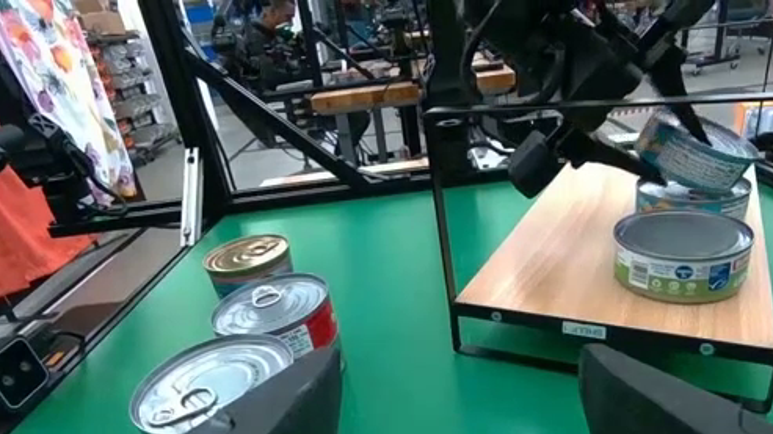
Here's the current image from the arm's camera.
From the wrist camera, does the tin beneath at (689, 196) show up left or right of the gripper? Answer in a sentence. To grasp the tin beneath at (689, 196), the jaws have to slide right.
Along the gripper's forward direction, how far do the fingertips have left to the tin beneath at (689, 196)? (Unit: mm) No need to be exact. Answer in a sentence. For the fingertips to be even with the tin beneath at (689, 196), the arm must advance 289 mm.
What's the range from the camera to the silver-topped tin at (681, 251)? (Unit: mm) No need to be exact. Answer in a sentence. The picture puts the silver-topped tin at (681, 251) at a depth of 319 mm.
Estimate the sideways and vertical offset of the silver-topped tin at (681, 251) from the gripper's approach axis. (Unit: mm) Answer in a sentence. It's 159 mm right and 39 mm down in the gripper's frame.
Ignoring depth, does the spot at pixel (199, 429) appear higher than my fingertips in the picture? No.
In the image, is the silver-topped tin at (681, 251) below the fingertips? No.
